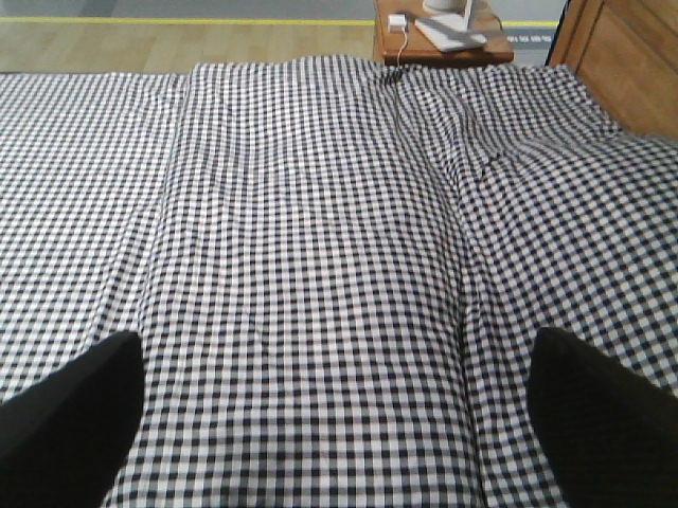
[INFO] lens-to-spot at pixel <299, 383> distance (m): 0.70
[INFO] lens-to-spot at pixel <172, 458> distance (m): 0.64
[INFO] lens-to-spot at pixel <433, 470> distance (m): 0.63
[INFO] lens-to-spot at pixel <399, 42> distance (m): 1.62
[INFO] lens-to-spot at pixel <57, 143> distance (m): 1.21
[INFO] lens-to-spot at pixel <269, 24> distance (m): 2.83
